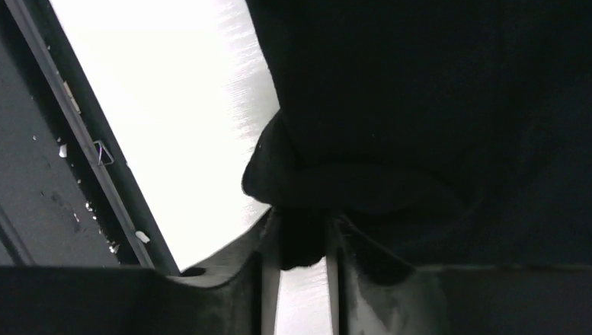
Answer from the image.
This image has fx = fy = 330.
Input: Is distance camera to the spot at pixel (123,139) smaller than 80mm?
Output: No
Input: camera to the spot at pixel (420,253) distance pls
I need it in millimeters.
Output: 151
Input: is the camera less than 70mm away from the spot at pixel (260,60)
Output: No
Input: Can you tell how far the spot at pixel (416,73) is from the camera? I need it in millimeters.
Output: 134
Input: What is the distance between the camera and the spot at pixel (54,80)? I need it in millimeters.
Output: 140
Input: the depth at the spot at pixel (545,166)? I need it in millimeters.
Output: 144
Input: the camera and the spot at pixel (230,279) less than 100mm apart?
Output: Yes
